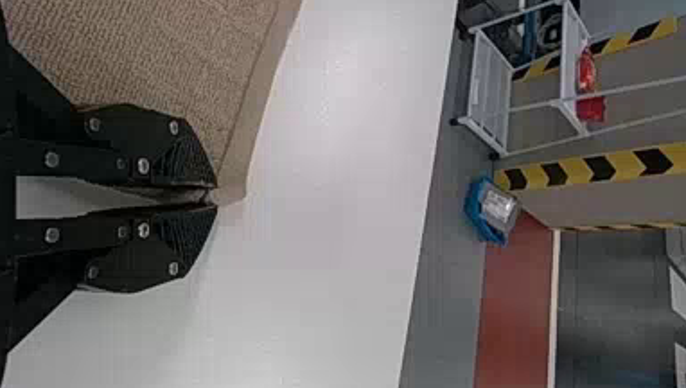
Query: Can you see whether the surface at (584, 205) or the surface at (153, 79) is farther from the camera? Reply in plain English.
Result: That's the surface at (584, 205).
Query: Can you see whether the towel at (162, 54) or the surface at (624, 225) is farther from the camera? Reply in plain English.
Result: That's the surface at (624, 225).
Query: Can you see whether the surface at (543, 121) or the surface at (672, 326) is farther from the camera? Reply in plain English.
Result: That's the surface at (672, 326).
